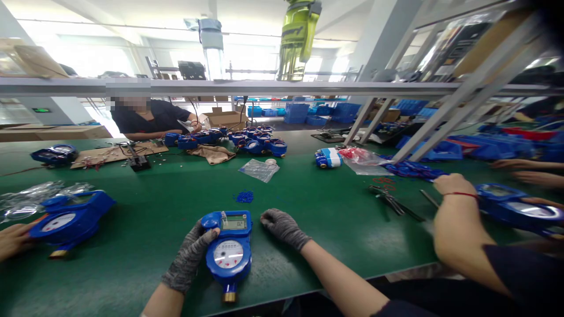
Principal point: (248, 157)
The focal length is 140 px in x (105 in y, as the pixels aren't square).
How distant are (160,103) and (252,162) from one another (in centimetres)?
93.2

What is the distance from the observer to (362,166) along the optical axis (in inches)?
29.76

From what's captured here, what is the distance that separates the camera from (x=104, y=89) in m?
0.835

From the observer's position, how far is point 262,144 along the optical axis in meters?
0.825

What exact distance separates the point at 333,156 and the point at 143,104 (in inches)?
50.34

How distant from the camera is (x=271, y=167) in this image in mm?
665

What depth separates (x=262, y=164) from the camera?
68.9 centimetres

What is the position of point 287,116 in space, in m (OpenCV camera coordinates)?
(1.226, -1.740, 4.318)

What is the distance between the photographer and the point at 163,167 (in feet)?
2.435

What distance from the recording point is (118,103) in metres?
0.874

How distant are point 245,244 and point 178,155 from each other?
776 millimetres

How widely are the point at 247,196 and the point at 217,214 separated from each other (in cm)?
21.2

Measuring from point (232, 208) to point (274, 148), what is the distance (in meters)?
0.496

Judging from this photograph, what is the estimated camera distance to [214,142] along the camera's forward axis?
3.411 ft

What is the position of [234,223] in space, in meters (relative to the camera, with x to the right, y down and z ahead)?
(-0.034, 0.202, 0.321)

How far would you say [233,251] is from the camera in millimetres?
277

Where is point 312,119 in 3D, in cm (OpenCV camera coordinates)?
(242.6, -197.4, 524.4)
